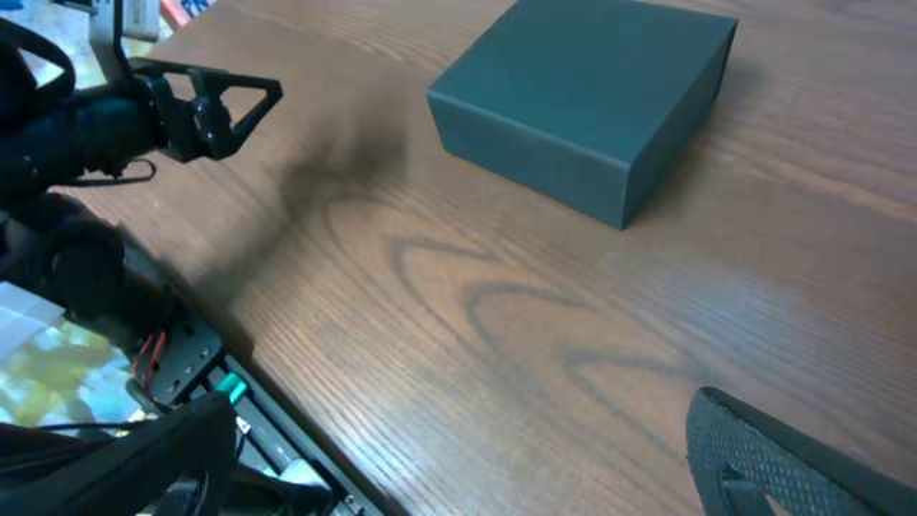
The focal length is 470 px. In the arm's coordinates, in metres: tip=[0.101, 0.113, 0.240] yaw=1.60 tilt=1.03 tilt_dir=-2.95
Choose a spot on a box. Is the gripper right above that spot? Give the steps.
Box: at (570, 101)
Spot straight below the gripper: below the image
Offset right in the image ≈ 0.051 m
Offset up in the image ≈ 0.289 m
Image right, in the arm's axes = (cos(yaw), sin(yaw)) = (cos(1.60), sin(1.60)) = (-0.029, 1.000)
Image up, in the arm's axes = (-sin(yaw), cos(yaw)) = (-1.000, -0.029)
Move = offset right × image right + offset up × image up = 0.051 × (-0.029, 1.000) + 0.289 × (-1.000, -0.029) = (-0.290, 0.043) m
Goal = tip + move = (0.101, 0.113) + (-0.290, 0.043) = (-0.189, 0.156) m
Distance to move = √((-0.290)² + 0.043²) = 0.293 m
Lined up (within 0.02 m)? 0.293 ≥ 0.02, so no
